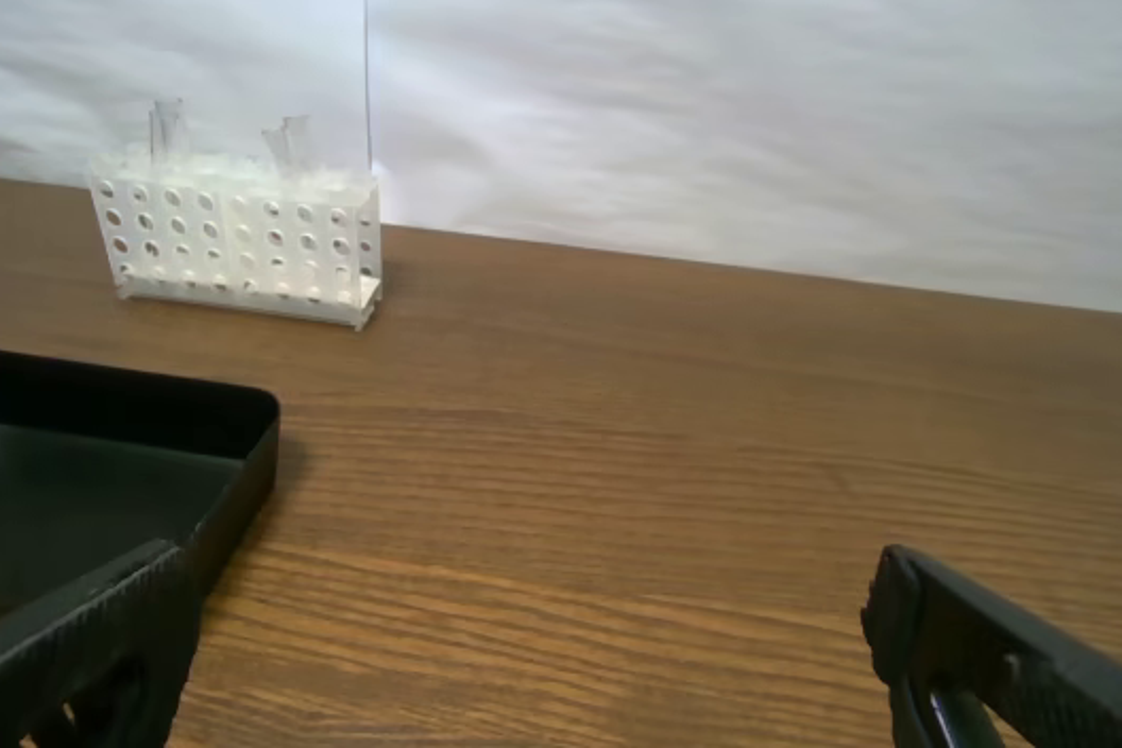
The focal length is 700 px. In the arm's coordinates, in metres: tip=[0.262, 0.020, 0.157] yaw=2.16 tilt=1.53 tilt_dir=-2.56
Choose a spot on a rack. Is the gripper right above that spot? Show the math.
Rack: at (236, 243)
Spot straight below the gripper: below the picture
Error right in the picture: about -0.197 m
Error up in the picture: about 0.376 m
Picture right, in the arm's axes = (cos(yaw), sin(yaw)) = (cos(2.16), sin(2.16)) = (-0.556, 0.831)
Picture up, in the arm's axes = (-sin(yaw), cos(yaw)) = (-0.831, -0.556)
Move = error right * picture right + error up * picture up = -0.197 * (-0.556, 0.831) + 0.376 * (-0.831, -0.556) = (-0.203, -0.373) m
New position = tip + move = (0.262, 0.020) + (-0.203, -0.373) = (0.059, -0.353) m
Distance to move = sqrt((-0.203)^2 + (-0.373)^2) = 0.425 m
Lined up (within 0.02 m)? 0.425 >= 0.02, so no
